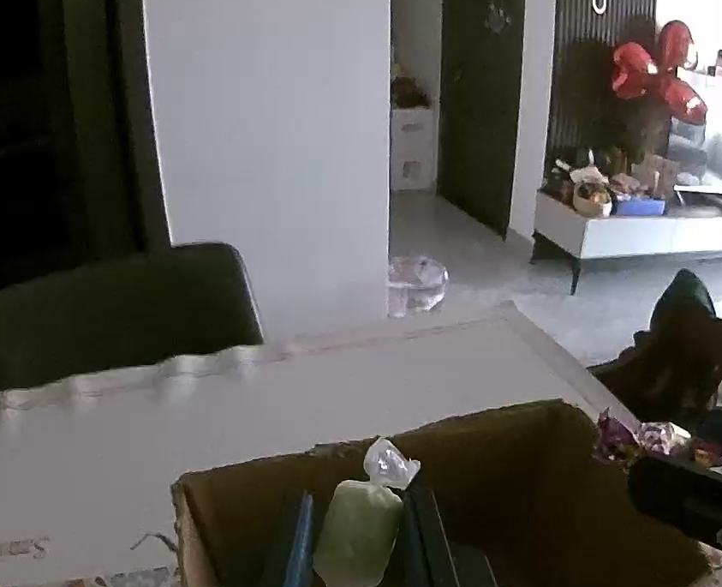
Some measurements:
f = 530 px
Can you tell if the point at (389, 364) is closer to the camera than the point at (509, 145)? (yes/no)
yes
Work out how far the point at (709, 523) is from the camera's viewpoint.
approximately 99 mm
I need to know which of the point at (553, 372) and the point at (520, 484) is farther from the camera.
the point at (553, 372)
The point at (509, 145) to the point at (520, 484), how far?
approximately 2692 mm
